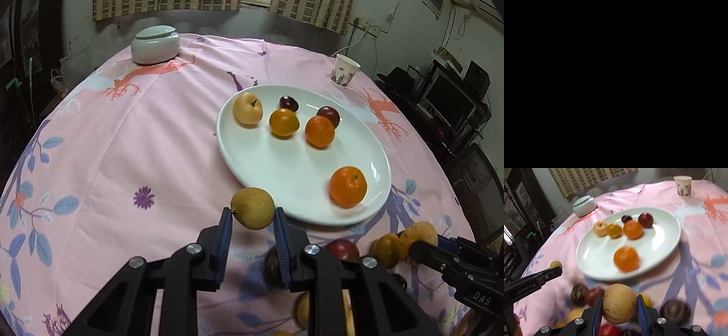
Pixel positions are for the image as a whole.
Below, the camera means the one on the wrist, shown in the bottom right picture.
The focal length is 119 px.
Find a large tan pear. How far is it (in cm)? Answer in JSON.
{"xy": [619, 303], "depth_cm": 10.1}
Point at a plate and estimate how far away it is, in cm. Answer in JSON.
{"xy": [593, 256], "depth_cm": 29.0}
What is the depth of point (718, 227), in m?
0.201
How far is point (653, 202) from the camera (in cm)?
39.6
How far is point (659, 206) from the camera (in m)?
0.360
